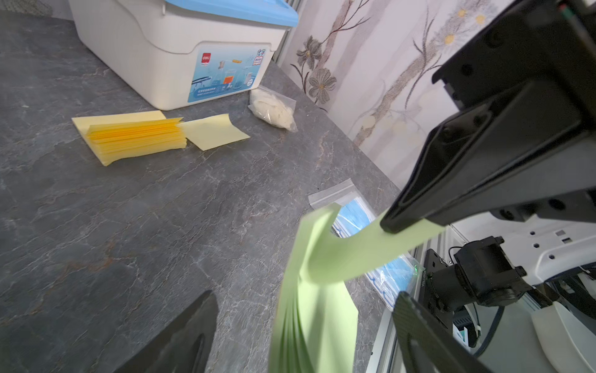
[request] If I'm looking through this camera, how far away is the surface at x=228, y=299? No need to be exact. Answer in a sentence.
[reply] The range from the camera to the surface at x=228, y=299 is 9 inches.
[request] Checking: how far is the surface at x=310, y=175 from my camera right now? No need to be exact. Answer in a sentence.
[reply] The picture puts the surface at x=310, y=175 at a depth of 18 inches.
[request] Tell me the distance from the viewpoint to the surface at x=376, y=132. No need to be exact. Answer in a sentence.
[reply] Along the camera's viewing axis, the surface at x=376, y=132 is 27 inches out.
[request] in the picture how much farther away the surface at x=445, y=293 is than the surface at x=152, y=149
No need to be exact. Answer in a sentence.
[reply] The surface at x=445, y=293 is farther from the camera than the surface at x=152, y=149 by 4 inches.
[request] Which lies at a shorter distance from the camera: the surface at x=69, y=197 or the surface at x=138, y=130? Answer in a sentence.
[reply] Looking at the surface at x=69, y=197 and the surface at x=138, y=130, what sits nearer the lens is the surface at x=69, y=197.
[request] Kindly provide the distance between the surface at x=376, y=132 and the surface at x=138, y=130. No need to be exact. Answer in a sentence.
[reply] Measured point to point, the surface at x=376, y=132 and the surface at x=138, y=130 are 25 inches apart.
